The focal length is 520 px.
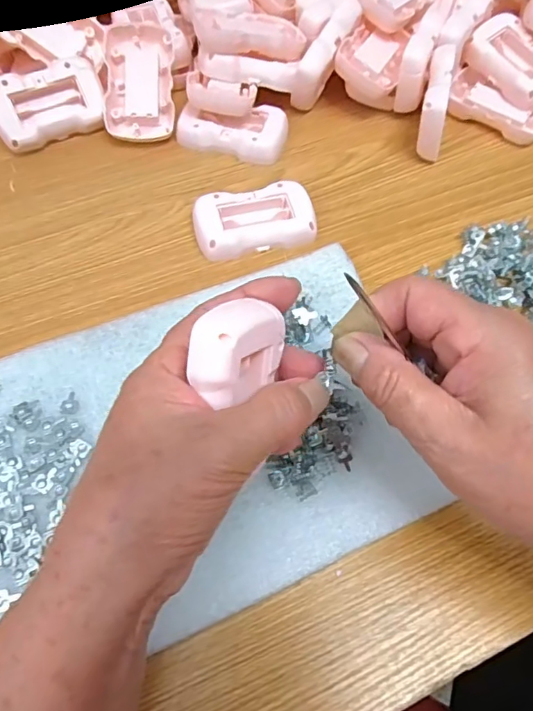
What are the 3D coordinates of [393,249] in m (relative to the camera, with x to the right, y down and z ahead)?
(0.094, -0.078, 0.385)

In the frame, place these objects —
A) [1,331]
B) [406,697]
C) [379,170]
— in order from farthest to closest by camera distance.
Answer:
[379,170]
[1,331]
[406,697]

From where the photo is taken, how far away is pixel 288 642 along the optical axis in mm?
264

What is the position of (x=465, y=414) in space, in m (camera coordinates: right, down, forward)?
(0.076, 0.022, 0.200)

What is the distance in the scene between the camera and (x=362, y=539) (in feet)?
0.925

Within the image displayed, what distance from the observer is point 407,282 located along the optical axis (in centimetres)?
21.9

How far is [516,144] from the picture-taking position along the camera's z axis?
1.459 feet

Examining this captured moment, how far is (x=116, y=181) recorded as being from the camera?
40.7 centimetres

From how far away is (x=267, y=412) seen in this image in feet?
0.652

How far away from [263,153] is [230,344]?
262 millimetres

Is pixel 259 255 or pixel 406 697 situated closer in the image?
pixel 406 697

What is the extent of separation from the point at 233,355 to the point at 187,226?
0.212 m

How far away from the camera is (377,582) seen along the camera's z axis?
0.914 ft

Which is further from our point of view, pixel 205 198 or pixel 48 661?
pixel 205 198

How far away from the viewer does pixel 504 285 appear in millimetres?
368

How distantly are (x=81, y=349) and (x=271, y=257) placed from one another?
14.5 cm

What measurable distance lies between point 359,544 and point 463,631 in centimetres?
6.7

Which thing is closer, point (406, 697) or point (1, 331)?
point (406, 697)

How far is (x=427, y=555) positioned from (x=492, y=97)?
38.6 cm

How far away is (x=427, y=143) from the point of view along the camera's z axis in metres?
0.409

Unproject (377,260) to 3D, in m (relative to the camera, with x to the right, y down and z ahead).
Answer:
(0.081, -0.069, 0.380)

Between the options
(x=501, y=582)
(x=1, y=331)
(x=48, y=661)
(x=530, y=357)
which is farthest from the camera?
(x=1, y=331)

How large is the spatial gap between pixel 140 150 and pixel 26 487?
0.276 m
